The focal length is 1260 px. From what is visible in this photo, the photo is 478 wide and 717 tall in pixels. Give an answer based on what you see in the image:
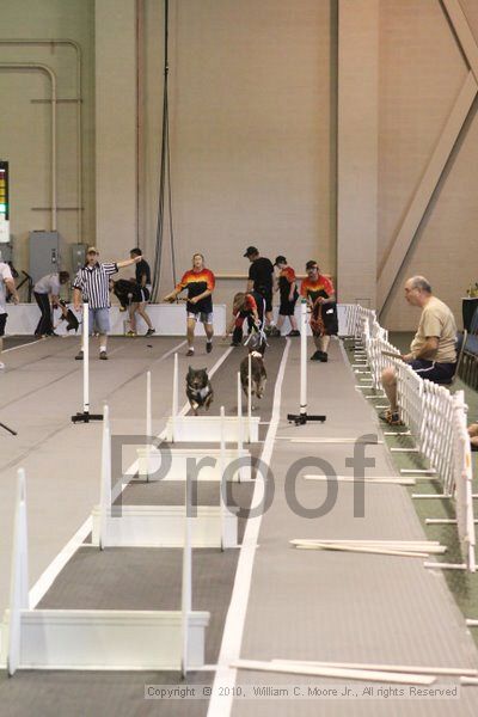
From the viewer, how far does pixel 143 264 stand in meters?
26.4

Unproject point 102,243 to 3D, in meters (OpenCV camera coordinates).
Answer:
(-2.99, -2.52, 27.58)

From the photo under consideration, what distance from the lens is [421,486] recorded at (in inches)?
367

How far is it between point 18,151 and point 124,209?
2957 mm

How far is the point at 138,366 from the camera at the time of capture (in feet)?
62.2

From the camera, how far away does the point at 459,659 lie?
17.5ft

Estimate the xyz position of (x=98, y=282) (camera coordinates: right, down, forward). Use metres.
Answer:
(-2.09, -1.13, 18.78)

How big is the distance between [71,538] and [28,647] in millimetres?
2319

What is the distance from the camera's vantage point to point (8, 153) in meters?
28.3

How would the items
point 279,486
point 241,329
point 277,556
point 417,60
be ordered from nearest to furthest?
1. point 277,556
2. point 279,486
3. point 241,329
4. point 417,60

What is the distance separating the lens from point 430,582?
6.61m

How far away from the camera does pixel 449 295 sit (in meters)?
28.0

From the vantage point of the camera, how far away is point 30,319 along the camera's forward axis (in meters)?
26.1

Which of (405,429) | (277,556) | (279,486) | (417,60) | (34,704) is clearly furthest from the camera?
(417,60)

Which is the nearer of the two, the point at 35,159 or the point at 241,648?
the point at 241,648

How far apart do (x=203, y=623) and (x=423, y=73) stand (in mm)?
24123

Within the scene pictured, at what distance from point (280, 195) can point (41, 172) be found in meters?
5.40

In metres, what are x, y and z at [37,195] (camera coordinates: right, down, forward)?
(-4.54, -3.68, 28.44)

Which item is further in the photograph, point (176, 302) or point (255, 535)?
point (176, 302)

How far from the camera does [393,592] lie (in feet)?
21.1

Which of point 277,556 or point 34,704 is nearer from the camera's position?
point 34,704

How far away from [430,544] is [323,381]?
31.6 feet

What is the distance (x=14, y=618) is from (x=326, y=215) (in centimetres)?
2342
